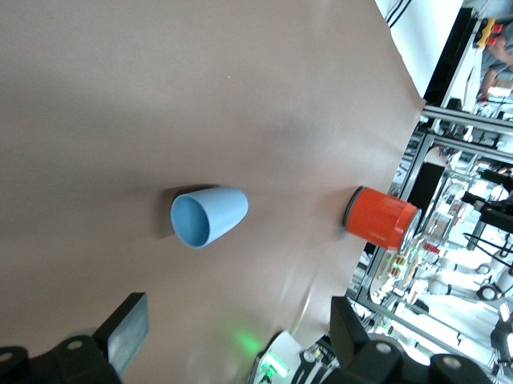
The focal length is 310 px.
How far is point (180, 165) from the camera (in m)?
0.431
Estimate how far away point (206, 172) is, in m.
0.475
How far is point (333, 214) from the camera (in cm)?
99.8
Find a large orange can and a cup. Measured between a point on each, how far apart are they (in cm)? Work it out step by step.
Large orange can: at (381, 219), depth ~ 100.2 cm
Cup: at (202, 224), depth ~ 45.8 cm
Gap in the image plane ~ 48.2 cm
Depth gap = 100.2 - 45.8 = 54.4 cm
Straight-line distance = sqrt(gap in the image plane**2 + depth gap**2) = sqrt(48.2**2 + 54.4**2) = 72.7 cm
